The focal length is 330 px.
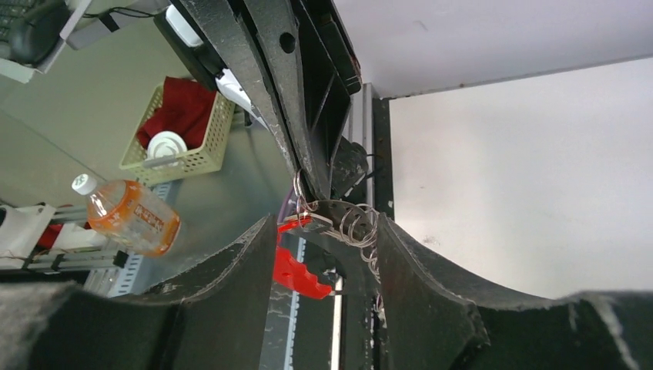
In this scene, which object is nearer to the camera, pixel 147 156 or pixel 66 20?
pixel 66 20

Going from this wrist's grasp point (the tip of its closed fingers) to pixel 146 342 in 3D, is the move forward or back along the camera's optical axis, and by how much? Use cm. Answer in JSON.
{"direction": "back", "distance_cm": 10.2}

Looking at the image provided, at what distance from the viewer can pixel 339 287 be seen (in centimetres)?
51.6

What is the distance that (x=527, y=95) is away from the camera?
24.52 inches

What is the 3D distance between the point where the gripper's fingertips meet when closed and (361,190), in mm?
442

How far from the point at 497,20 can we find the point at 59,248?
1.030 m

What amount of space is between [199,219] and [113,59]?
0.686 meters

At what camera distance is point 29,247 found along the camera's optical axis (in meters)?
0.725

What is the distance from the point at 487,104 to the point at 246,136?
52.0cm

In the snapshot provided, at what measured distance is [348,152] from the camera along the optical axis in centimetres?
49.4

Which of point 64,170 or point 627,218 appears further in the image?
point 64,170

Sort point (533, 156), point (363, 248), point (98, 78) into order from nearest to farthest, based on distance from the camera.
point (363, 248) → point (533, 156) → point (98, 78)

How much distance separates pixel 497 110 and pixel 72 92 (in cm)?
129.0

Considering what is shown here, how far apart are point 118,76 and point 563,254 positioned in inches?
47.92

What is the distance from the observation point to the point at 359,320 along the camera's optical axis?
481 mm

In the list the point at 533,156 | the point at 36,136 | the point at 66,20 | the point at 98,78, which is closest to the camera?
the point at 66,20

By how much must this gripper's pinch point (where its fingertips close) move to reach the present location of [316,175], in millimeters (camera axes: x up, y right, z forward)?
(22, -5, 19)

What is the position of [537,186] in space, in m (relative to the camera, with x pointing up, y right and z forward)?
(-0.002, 0.329, 0.521)

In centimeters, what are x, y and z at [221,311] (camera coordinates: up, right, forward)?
(-2.6, -2.3, 6.9)

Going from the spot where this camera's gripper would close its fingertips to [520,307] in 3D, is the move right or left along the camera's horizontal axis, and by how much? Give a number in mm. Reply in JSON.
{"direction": "right", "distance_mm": 26}

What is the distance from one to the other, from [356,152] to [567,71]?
470 mm

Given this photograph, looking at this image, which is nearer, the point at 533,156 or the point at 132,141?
the point at 533,156

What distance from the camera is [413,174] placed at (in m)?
0.597

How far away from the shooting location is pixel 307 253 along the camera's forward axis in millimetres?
562

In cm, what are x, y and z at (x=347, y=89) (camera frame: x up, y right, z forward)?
(6.0, 1.2, 20.8)

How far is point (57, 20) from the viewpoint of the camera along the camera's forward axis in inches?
16.95

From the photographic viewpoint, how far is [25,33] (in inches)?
16.54
